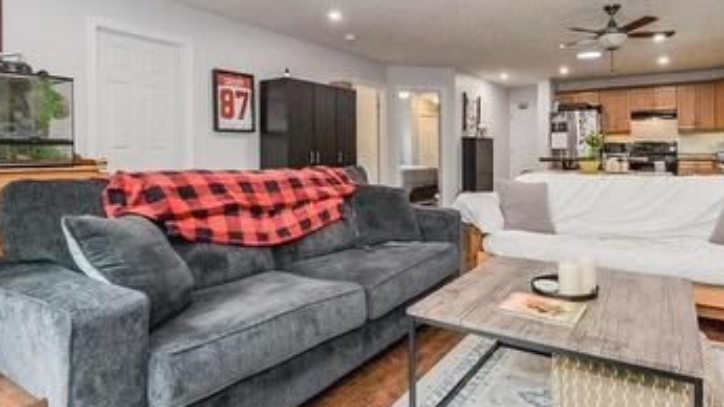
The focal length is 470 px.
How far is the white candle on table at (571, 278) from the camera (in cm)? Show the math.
Edge pixels: (568, 260), (571, 296)
Actual size: about 12.9 cm
Size in pixels = sqrt((571 - 568)^2 + (296 - 260)^2) = 36 px
Depth = focal length * actual size / size in pixels = 470 * 12.9 / 36 = 168.4 cm
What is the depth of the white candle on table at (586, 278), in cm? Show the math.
Edge pixels: (586, 258), (588, 294)
Actual size: about 13.0 cm
Size in pixels = sqrt((588 - 586)^2 + (294 - 258)^2) = 36 px
Depth = focal length * actual size / size in pixels = 470 * 13.0 / 36 = 169.7 cm
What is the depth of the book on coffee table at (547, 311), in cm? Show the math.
Edge pixels: (501, 301), (582, 316)
Actual size: about 26.9 cm
Size in pixels = sqrt((582 - 501)^2 + (316 - 301)^2) = 82 px
Depth = focal length * actual size / size in pixels = 470 * 26.9 / 82 = 154.2 cm
